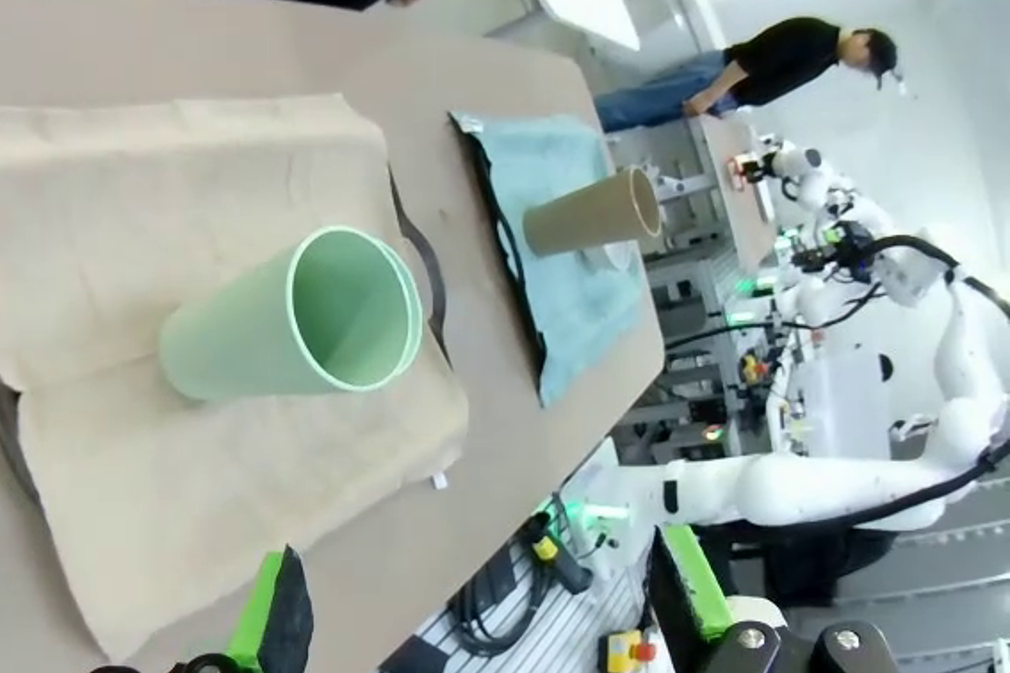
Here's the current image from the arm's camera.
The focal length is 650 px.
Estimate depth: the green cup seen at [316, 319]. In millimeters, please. Approximately 384 mm
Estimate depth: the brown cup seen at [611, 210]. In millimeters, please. Approximately 727 mm
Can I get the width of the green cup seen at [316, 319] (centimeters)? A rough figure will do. Approximately 7 cm
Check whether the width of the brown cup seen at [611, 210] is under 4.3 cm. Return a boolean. False
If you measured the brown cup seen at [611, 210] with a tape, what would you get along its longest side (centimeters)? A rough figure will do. Approximately 17 cm
